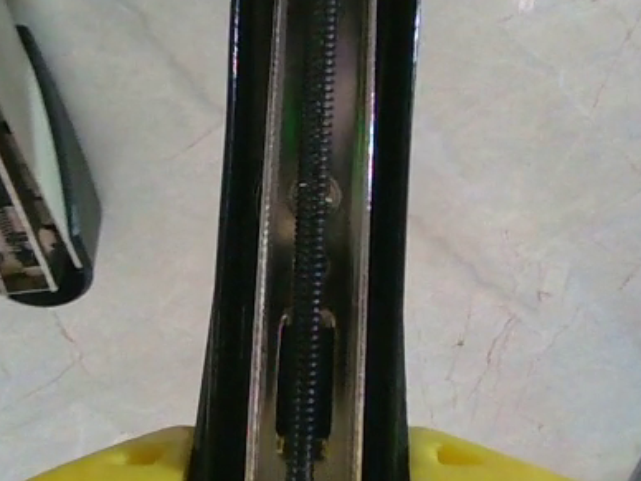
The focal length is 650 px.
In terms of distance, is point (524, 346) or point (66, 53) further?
point (524, 346)

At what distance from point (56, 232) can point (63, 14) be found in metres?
0.049

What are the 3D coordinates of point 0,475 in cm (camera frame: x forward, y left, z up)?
(25.7, 12.9, -9.4)

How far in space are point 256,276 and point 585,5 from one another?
124mm

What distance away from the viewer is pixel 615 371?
0.852ft

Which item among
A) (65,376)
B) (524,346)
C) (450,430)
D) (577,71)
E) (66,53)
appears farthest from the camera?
(450,430)

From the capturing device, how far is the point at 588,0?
0.153 m

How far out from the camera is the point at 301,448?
0.067m

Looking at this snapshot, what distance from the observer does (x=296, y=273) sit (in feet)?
0.228

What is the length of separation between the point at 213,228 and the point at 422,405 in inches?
4.85

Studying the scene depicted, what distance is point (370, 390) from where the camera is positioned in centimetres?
7.1

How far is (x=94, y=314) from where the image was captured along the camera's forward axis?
0.665 ft

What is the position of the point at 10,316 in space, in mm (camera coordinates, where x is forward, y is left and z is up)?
(199, 97, -24)

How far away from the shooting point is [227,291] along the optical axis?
0.233ft

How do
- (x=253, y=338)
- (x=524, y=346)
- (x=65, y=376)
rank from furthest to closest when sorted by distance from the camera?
(x=524, y=346)
(x=65, y=376)
(x=253, y=338)

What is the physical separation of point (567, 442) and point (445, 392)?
7.7 cm

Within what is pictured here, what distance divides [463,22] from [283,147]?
0.326ft

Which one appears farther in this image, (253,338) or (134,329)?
(134,329)

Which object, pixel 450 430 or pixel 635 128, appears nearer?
pixel 635 128

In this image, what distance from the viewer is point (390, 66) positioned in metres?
0.071

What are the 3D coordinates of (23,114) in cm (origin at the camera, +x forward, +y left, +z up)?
(13.2, 6.2, 2.6)

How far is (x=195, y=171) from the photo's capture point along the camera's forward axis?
171 millimetres
